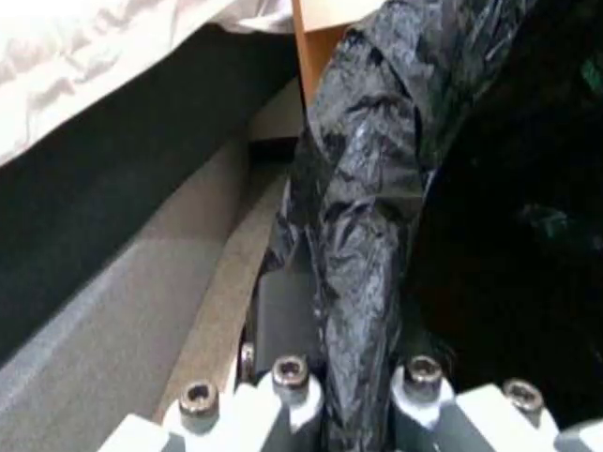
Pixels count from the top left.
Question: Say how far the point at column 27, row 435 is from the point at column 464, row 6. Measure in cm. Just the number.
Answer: 41.6

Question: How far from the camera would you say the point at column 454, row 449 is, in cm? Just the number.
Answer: 8.4

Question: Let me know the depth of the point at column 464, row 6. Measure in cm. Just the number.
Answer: 12.6

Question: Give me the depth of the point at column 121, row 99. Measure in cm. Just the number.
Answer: 48.4

